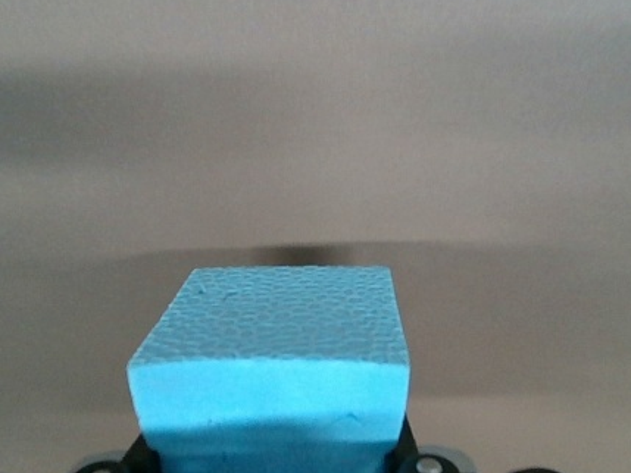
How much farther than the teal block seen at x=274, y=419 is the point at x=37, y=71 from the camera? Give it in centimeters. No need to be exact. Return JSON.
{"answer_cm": 6}

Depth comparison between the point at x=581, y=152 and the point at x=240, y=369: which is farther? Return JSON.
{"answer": "point at x=581, y=152"}

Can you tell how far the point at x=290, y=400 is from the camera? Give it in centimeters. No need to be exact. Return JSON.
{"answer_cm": 12}

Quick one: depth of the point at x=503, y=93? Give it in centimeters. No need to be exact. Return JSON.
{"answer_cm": 18}

